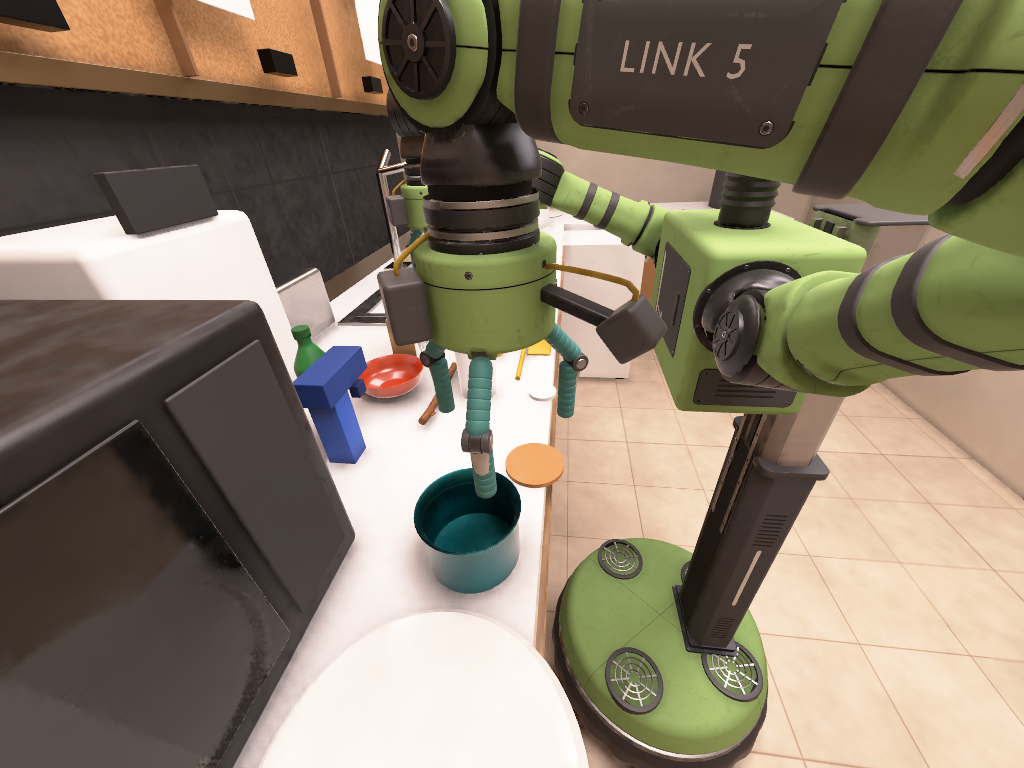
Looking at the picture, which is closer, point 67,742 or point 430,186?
point 430,186

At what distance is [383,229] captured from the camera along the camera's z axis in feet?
6.58

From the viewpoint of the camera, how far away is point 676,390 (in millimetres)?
550

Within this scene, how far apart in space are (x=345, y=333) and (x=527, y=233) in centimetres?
108.7

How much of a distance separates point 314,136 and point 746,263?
5.325 ft

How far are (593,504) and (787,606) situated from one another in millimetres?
728

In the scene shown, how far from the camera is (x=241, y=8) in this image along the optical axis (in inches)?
36.99

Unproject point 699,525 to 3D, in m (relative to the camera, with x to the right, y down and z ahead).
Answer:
(0.766, 0.578, 1.588)

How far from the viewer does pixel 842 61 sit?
0.10m

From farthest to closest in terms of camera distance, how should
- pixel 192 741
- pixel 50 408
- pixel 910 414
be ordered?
pixel 910 414, pixel 192 741, pixel 50 408

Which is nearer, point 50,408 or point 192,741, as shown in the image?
point 50,408

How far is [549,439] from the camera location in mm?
789

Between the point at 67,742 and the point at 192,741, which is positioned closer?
the point at 67,742

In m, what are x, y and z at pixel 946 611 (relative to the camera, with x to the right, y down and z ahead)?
(1.423, 0.745, 1.272)

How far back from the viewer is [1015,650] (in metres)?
1.17

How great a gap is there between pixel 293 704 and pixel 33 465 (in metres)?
0.34

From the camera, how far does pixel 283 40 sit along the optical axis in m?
1.20

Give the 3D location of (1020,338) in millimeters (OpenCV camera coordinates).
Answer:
(217, -19, 166)

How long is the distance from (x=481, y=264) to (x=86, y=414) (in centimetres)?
25.7

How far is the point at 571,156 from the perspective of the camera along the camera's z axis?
3136 mm

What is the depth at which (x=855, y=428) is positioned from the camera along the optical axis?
2.04 meters

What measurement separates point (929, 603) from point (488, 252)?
1.95m

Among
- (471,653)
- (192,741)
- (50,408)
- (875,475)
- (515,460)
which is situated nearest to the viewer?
(50,408)
